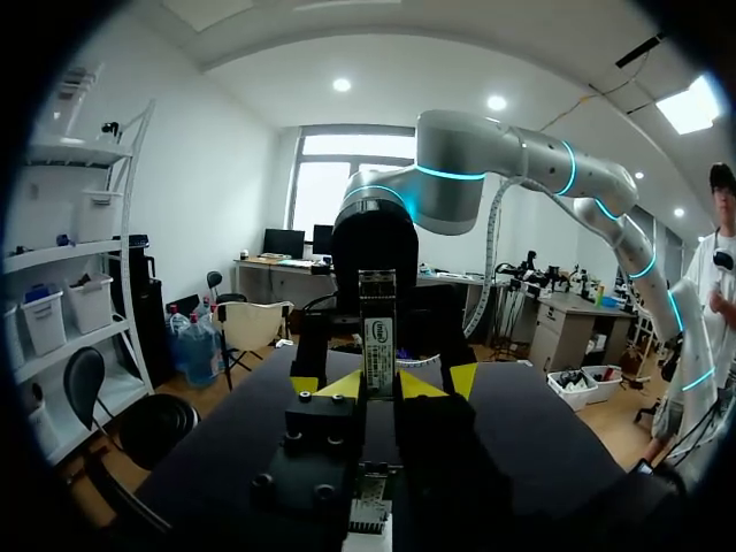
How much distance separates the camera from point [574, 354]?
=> I'd say 141.8 centimetres.
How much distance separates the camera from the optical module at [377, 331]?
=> I'd say 10.1 centimetres.
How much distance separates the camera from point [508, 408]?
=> I'd say 37.9 centimetres.
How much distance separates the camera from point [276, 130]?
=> I'd say 271.6 centimetres.
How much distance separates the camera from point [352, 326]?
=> I'd say 19.8 centimetres.
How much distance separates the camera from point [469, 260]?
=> I'd say 280.9 centimetres.
